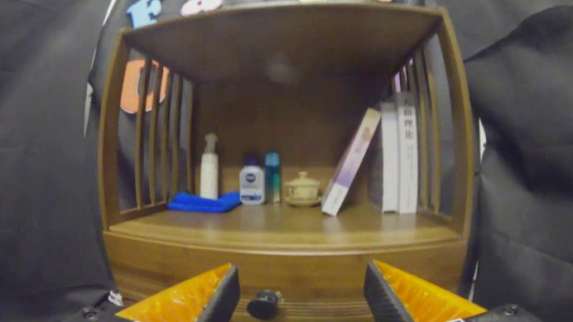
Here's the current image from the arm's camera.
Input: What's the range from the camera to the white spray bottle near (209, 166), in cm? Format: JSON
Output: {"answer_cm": 63.0}
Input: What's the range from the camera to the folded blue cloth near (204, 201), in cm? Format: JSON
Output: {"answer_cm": 53.3}
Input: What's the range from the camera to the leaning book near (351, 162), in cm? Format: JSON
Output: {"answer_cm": 48.3}
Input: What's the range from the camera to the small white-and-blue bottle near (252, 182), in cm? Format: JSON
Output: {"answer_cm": 62.3}
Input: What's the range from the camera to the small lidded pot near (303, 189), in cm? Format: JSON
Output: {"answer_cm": 57.6}
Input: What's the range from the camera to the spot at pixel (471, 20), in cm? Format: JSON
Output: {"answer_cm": 71.1}
